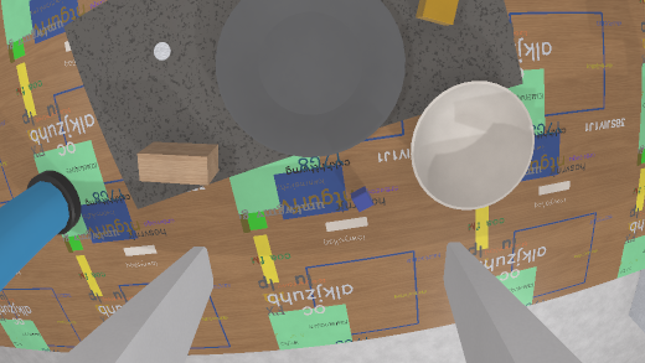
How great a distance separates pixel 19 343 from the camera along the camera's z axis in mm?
590

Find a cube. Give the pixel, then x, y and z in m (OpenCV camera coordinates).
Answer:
[361, 198], at (0.045, 0.020, 0.454)

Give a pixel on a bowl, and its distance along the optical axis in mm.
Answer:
(473, 145), 446 mm

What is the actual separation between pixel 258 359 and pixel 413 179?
142.1cm

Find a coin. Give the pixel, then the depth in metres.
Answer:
(161, 51), 0.409 metres

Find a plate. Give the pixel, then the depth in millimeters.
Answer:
(310, 63), 414 millimeters

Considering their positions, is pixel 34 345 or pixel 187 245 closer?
pixel 187 245

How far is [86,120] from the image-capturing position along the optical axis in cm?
43.9

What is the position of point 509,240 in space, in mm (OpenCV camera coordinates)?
(254, 83, 499)

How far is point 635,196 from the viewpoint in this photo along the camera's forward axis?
47.7 centimetres

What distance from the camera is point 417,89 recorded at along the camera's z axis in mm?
428

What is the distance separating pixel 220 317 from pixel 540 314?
1542 millimetres

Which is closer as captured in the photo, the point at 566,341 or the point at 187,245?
the point at 187,245

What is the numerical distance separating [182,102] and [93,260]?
0.926 ft

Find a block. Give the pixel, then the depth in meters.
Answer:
(179, 162), 0.408 meters

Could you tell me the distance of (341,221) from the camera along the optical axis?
19.12 inches

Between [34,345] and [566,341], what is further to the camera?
[566,341]

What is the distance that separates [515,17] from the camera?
0.396m

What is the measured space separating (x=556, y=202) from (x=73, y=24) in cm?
66.7

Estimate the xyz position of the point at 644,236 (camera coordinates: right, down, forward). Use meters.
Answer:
(0.530, 0.095, 0.503)

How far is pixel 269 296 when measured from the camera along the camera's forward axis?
1.729ft

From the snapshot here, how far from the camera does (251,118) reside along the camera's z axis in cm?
42.2
